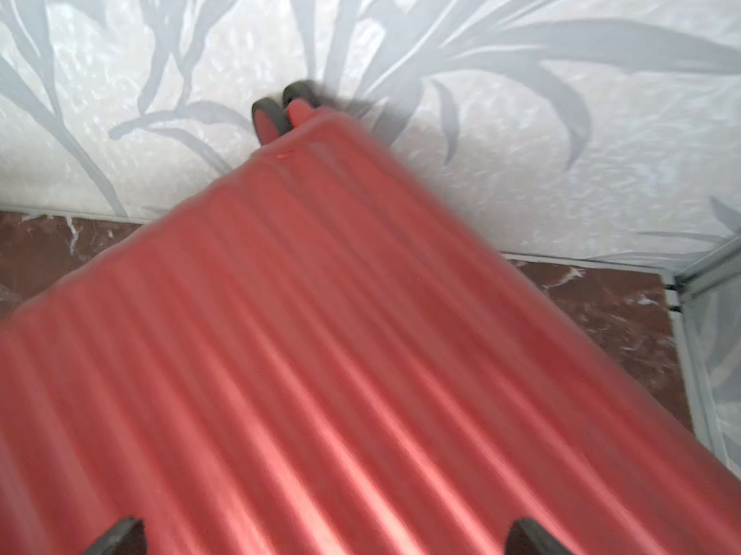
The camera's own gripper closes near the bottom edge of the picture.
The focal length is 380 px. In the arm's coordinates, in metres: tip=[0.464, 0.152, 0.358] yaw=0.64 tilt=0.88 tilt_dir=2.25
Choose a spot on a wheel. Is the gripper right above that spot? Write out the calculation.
Wheel: pixel (269, 117)
Where the gripper would land: (335, 515)
Error right in the picture ≈ -0.060 m
Error up in the picture ≈ 0.310 m
Picture right, in the arm's axes = (cos(yaw), sin(yaw)) = (cos(0.64), sin(0.64)) = (0.802, 0.597)
Picture up, in the arm's axes = (-sin(yaw), cos(yaw)) = (-0.597, 0.802)
Move = error right × picture right + error up × picture up = -0.060 × (0.802, 0.597) + 0.310 × (-0.597, 0.802) = (-0.233, 0.213) m
Target = tip + move = (0.464, 0.152) + (-0.233, 0.213) = (0.231, 0.365) m
Distance to move = √((-0.233)² + 0.213²) = 0.316 m
Lined up (within 0.02 m)? 0.316 ≥ 0.02, so no
